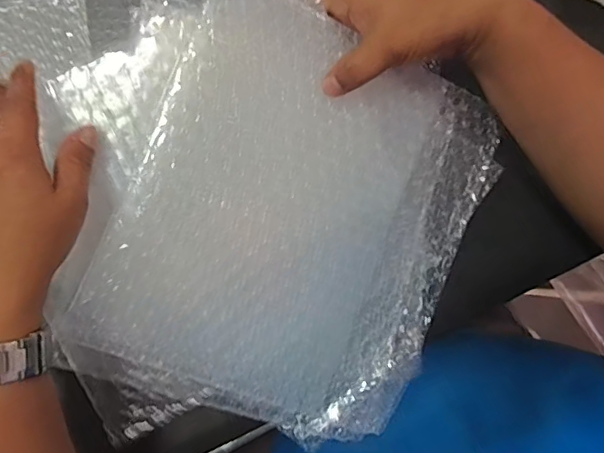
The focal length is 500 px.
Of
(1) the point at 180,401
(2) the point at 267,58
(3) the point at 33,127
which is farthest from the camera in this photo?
(1) the point at 180,401

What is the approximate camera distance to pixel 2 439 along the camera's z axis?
0.812 ft

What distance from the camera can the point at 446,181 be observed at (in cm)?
36.4

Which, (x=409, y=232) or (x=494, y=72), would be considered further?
(x=409, y=232)

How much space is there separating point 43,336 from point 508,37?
1.035 feet

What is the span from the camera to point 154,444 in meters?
0.362

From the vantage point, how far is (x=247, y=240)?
31.8 cm

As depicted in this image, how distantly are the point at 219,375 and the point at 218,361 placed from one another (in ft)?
0.037

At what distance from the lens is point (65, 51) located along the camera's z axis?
1.297 feet

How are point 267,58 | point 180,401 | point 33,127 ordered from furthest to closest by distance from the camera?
point 180,401, point 267,58, point 33,127

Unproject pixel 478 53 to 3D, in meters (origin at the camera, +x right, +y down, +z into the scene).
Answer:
(0.112, -0.110, 0.314)

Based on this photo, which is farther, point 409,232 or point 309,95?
point 409,232

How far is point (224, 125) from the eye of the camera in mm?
309

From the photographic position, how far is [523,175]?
1.269ft

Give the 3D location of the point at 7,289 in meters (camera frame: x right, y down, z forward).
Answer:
(-0.152, 0.032, 0.254)

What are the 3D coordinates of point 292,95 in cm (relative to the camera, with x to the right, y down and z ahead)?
(-0.6, -8.6, 31.8)

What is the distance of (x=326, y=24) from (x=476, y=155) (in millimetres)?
146

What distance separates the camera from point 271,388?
0.344m

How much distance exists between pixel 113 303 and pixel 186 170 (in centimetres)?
9.4

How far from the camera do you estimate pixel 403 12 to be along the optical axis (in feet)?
0.954

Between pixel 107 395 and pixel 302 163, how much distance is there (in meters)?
0.202

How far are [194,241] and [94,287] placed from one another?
0.221 feet

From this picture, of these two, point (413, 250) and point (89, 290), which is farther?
point (413, 250)
